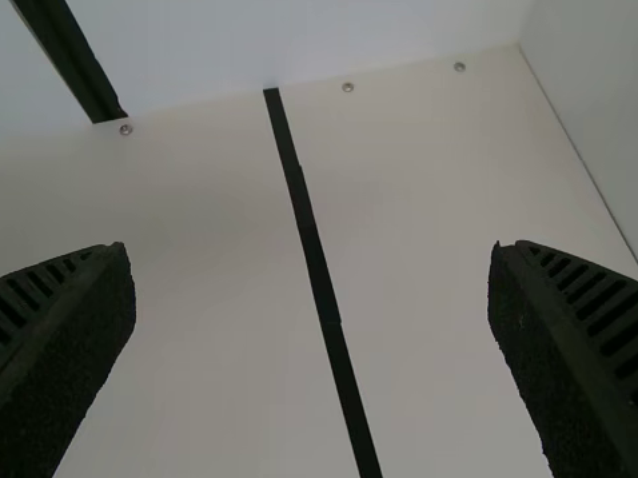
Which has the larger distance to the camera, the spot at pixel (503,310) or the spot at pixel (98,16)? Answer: spot at pixel (98,16)
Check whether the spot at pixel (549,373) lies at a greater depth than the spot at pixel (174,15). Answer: No
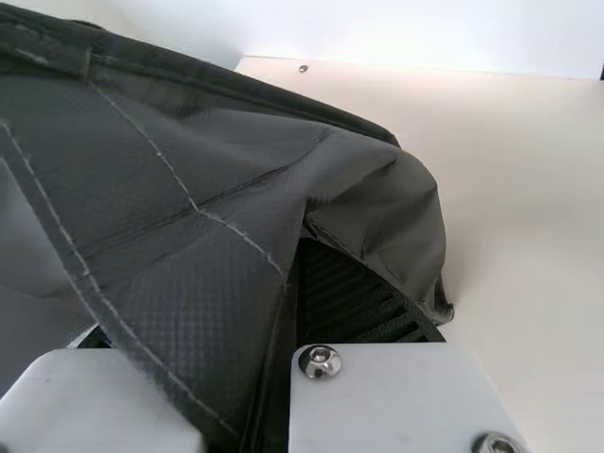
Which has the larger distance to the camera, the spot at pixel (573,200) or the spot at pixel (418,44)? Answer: spot at pixel (418,44)
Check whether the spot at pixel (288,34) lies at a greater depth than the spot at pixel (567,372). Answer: Yes
